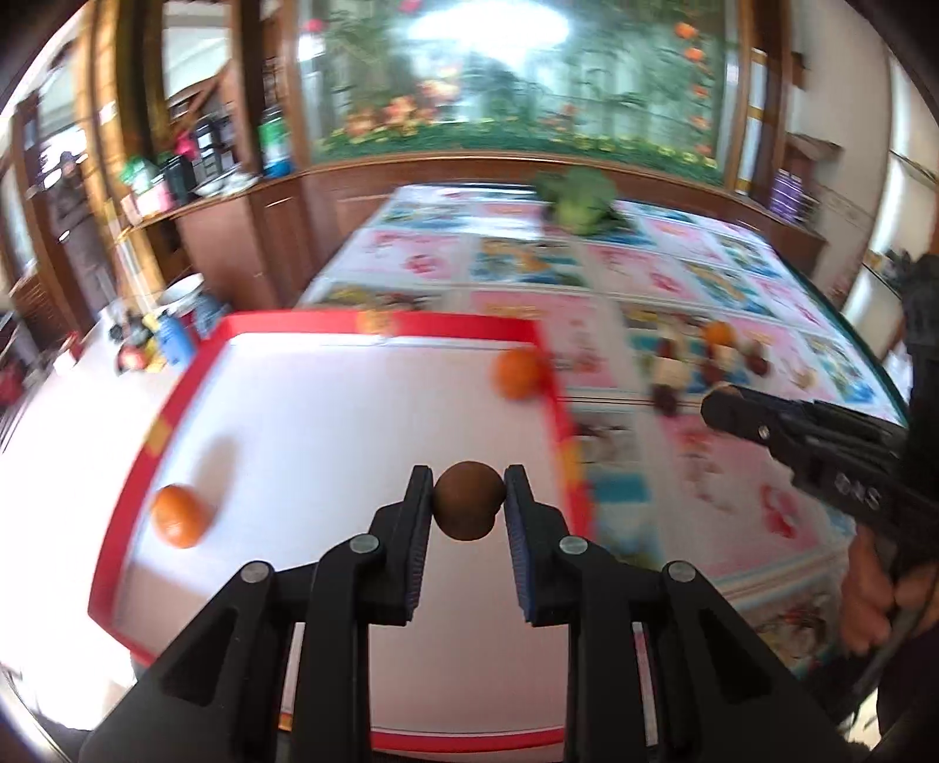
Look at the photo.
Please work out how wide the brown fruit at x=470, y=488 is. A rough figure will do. Approx. 21 mm.
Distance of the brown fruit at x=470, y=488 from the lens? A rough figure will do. Approx. 108 mm.
